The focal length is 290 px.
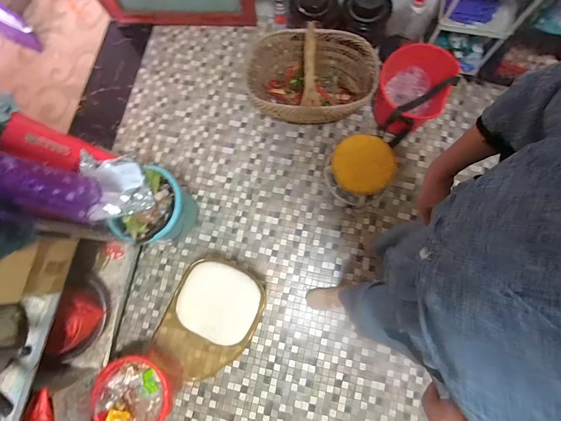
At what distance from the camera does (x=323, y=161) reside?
1.361 meters

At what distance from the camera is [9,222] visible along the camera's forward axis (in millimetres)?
581

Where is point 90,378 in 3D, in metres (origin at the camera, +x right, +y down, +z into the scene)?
(-0.739, 0.652, 1.123)

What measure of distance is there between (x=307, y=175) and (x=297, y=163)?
0.078 m

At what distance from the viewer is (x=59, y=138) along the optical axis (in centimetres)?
100.5

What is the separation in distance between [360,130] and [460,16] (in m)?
0.530

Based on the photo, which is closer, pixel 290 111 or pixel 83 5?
pixel 290 111

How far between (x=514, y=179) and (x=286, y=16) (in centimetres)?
122.0

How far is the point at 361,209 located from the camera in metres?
1.294

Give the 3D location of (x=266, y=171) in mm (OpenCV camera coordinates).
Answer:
(-66, -183, 1377)

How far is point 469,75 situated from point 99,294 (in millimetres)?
1802

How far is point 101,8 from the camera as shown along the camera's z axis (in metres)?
1.524

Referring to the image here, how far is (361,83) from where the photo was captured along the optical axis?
1287mm

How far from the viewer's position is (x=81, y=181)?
0.810 metres

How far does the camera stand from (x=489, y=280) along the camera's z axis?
0.881 ft

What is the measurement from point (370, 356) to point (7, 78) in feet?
7.579

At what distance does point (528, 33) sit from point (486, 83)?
0.703 feet

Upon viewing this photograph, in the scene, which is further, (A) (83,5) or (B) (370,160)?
(A) (83,5)

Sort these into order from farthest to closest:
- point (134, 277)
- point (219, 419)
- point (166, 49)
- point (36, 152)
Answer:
point (166, 49) > point (134, 277) > point (219, 419) > point (36, 152)

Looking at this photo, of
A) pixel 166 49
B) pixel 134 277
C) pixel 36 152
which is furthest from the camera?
pixel 166 49

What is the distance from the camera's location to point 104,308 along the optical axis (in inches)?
45.81

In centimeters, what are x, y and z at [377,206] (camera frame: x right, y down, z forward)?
(43.3, -1.7, 129.1)

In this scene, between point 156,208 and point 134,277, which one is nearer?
point 156,208
